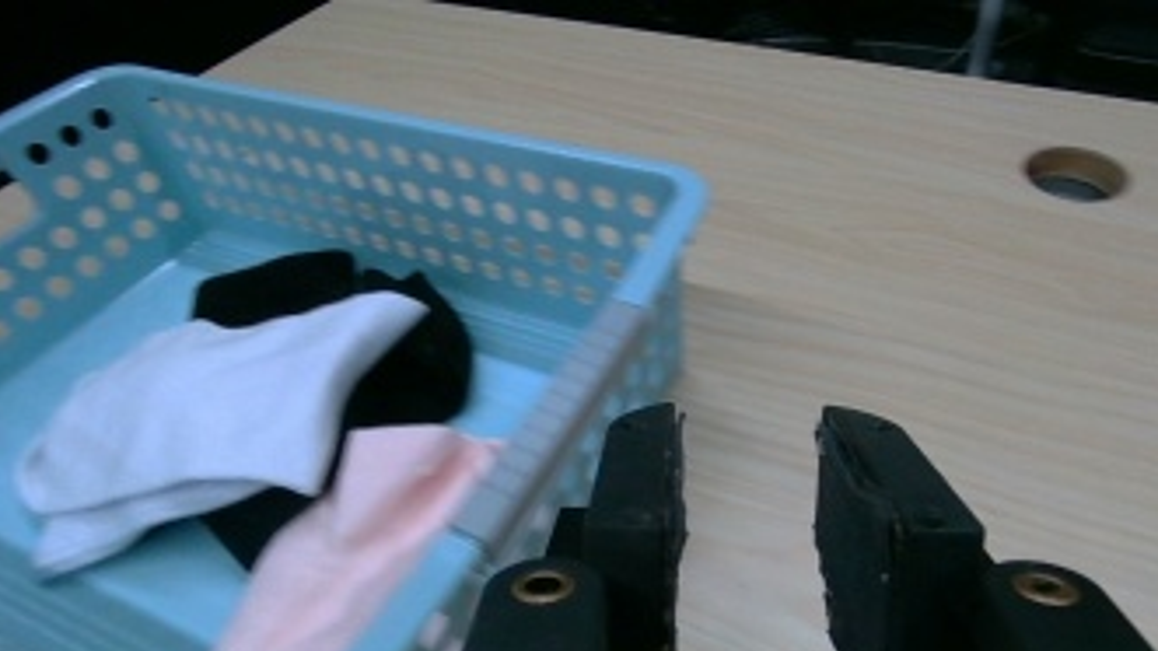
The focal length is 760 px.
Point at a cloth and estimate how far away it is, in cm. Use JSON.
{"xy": [194, 425], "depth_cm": 24.8}
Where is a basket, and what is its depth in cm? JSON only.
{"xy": [190, 176], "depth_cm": 35.9}
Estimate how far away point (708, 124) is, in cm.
42.6
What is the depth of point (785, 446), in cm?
27.8
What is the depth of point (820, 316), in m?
0.32
